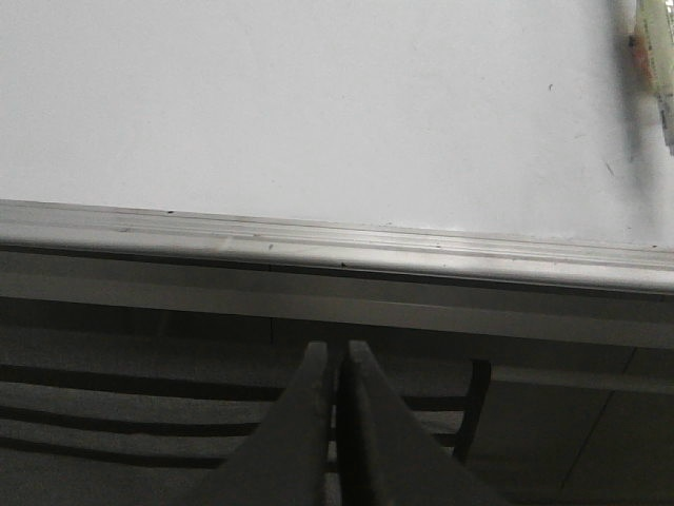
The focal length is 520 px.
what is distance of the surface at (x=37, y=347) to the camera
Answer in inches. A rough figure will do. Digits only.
13

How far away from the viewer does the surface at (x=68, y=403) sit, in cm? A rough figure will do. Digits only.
36

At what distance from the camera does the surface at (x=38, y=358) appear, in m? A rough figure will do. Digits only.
0.34

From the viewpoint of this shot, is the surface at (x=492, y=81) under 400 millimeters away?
yep

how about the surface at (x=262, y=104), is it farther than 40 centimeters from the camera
nope

